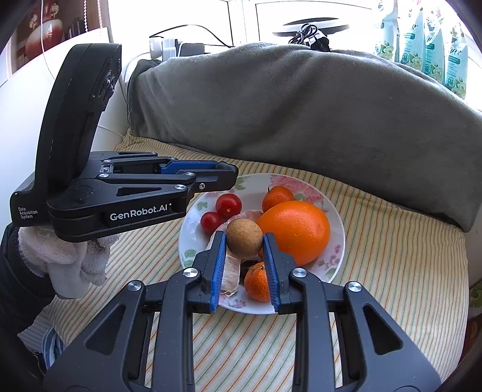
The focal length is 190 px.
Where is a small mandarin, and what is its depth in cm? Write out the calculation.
Location: (277, 196)
Opposite edges: (262, 202), (290, 190)
Span in pixels = √((290 - 262)² + (202 - 190)²) = 30 px
Physical span ≈ 3.5 cm
Depth = focal length × physical span / span in pixels = 190 × 3.5 / 30 = 22.2 cm
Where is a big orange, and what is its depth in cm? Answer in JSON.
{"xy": [294, 231], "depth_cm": 14.9}
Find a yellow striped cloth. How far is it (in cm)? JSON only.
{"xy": [392, 256], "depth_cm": 16.1}
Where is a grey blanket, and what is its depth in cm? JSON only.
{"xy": [301, 105], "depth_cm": 21.1}
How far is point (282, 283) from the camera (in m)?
0.071
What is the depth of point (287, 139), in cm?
25.8
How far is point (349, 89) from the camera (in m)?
0.167
